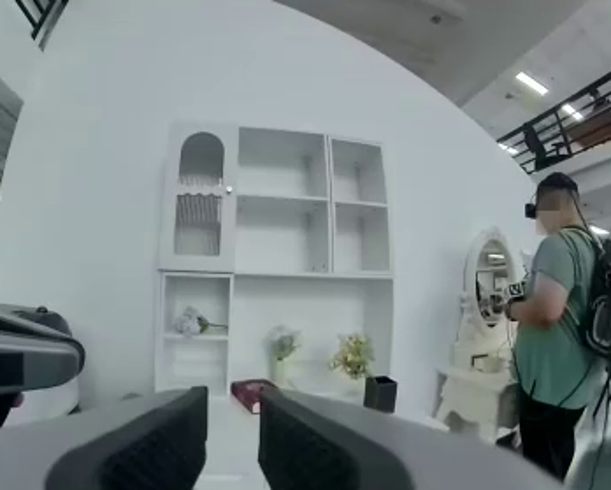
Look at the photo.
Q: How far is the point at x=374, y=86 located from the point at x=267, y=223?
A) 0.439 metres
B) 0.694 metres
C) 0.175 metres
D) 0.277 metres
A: D
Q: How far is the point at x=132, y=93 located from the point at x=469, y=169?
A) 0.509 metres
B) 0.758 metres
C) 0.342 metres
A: A
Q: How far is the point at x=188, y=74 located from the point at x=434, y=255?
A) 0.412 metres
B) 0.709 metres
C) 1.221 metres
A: A
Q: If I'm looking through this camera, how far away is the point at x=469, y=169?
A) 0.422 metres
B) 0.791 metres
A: A
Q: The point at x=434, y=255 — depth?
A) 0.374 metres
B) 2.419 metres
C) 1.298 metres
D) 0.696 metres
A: A
